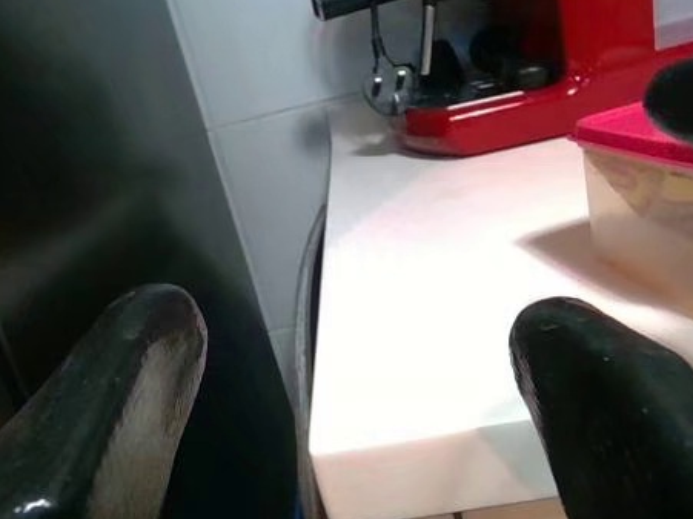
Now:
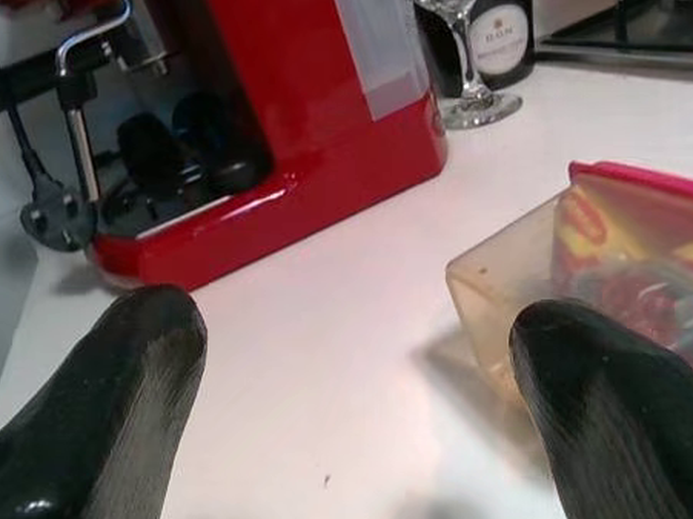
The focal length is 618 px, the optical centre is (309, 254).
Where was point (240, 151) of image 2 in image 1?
[534, 61]
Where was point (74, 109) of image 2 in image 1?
[431, 5]
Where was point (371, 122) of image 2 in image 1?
[653, 50]
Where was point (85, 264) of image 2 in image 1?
[379, 140]
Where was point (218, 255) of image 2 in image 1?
[506, 133]
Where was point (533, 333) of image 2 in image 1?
on the gripper
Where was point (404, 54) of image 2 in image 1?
out of view
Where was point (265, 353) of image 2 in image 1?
[548, 183]
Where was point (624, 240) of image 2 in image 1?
out of view
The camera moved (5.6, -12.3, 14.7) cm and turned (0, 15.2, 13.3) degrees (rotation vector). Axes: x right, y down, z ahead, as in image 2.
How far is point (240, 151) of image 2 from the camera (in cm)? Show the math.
In image 1: (534, 61)
Lens distortion: small
Corrected for the turn = (534, 61) rotated by (0, -15.2, -13.3) degrees = (315, 44)
Disparity in y = 44 − 151 = -107 px
Pixels from centre = 44 − 254 = -210 px
Depth = (focal length × move down − pixels from centre × move ahead) ÷ disparity = (618 × (-12.3) − (-210) × 14.7) ÷ (-107) = (-7601.4 − (-3087)) ÷ (-107) = -4514.4 ÷ (-107) = 42.2 cm
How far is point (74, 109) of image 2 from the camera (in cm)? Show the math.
In image 1: (431, 5)
Lens distortion: small
Corrected for the turn = (431, 5) rotated by (0, -15.2, -13.3) degrees = (207, 4)
Disparity in x = 207 − 74 = 133 px
Pixels from centre = 207 − 309 = -102 px
Depth = (focal length × move right − pixels from centre × move ahead) ÷ disparity = (618 × 5.6 − (-102) × 14.7) ÷ 133 = (3460.8 − (-1499.4)) ÷ 133 = 4960.2 ÷ 133 = 37.3 cm
